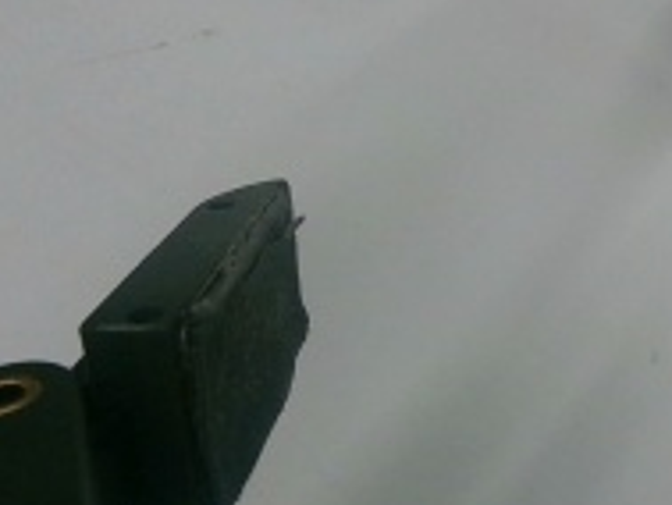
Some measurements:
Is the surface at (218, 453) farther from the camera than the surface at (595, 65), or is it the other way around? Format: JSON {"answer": "surface at (595, 65)"}
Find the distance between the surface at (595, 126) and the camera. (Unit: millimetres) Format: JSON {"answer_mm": 213}
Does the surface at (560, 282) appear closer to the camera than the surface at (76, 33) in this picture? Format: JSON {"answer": true}
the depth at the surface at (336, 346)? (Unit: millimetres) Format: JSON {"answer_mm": 191}
